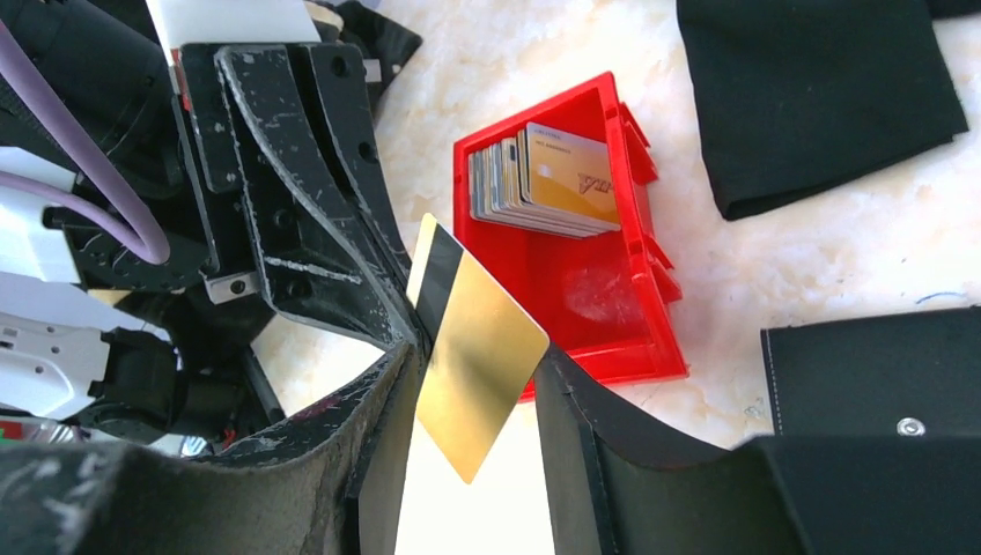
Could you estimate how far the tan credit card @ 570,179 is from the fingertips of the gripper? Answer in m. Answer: 0.197 meters
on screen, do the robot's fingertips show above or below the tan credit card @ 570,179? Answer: Below
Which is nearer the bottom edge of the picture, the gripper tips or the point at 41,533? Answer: The point at 41,533
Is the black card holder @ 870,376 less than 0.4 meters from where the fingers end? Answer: Yes
